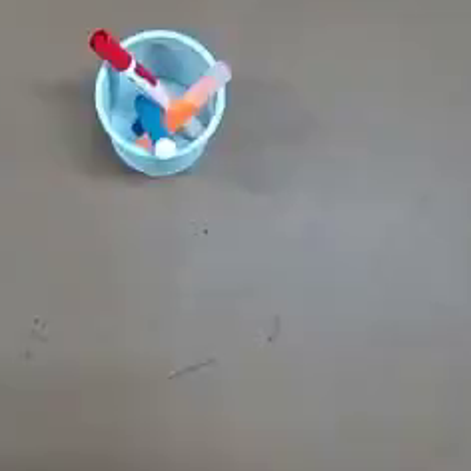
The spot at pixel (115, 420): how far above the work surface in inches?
0.0 in.

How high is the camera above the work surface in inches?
25.0 in.

